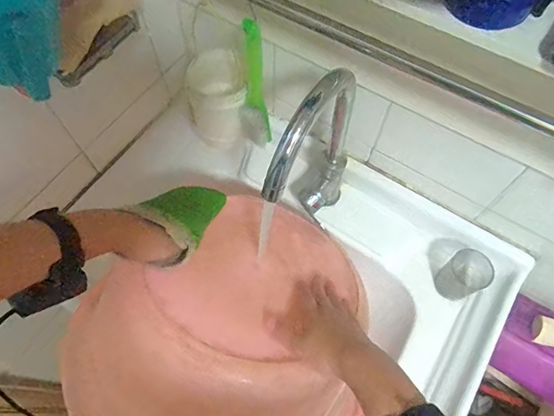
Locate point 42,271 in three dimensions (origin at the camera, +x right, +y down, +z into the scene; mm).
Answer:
(-209, 57, 375)

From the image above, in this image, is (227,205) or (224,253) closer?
(224,253)

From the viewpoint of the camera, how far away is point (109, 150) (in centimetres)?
73.5

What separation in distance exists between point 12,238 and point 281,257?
32.8cm

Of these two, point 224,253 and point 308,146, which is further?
point 308,146

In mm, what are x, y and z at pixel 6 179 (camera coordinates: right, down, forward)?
(-387, -40, 601)

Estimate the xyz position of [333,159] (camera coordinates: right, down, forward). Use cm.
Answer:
(8.8, -7.5, 65.2)

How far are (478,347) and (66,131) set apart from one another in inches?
27.71

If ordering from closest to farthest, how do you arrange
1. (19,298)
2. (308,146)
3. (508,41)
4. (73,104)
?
(508,41)
(19,298)
(73,104)
(308,146)

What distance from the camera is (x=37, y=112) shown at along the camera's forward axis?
57.8 cm

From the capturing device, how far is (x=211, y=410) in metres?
0.46

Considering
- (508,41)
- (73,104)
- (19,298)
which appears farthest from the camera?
(73,104)

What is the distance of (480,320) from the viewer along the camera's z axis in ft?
2.15

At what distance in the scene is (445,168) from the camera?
66.3 centimetres

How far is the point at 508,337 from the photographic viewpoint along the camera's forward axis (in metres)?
0.74

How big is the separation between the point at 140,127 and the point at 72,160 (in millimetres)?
144

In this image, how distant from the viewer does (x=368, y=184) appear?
0.78 m

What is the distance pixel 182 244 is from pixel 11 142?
0.971ft

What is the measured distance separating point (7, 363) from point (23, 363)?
0.096ft

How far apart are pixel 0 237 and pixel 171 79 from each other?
0.52m

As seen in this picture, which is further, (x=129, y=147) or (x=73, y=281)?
(x=129, y=147)

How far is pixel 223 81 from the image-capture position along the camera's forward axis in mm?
704

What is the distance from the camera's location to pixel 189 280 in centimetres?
49.4
